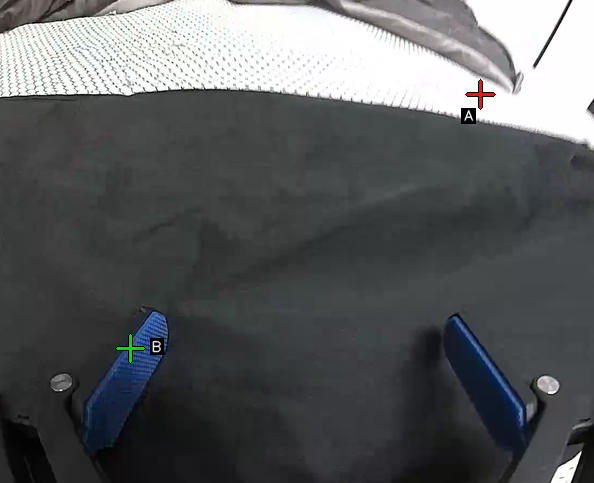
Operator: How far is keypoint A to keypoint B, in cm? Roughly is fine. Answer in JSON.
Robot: {"answer_cm": 62}
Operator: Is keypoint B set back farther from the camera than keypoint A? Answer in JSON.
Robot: {"answer": false}
